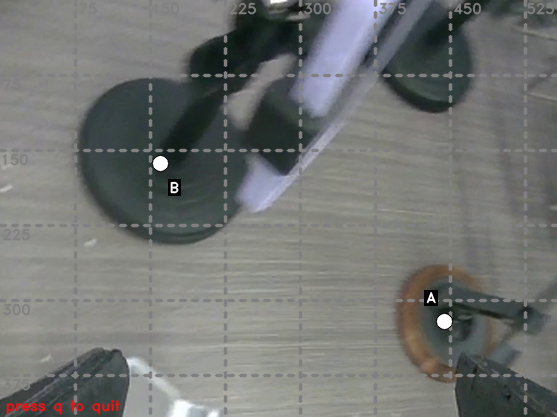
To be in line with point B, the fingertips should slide 83 mm to the left.
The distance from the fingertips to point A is 306 mm.
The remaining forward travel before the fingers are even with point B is 205 mm.
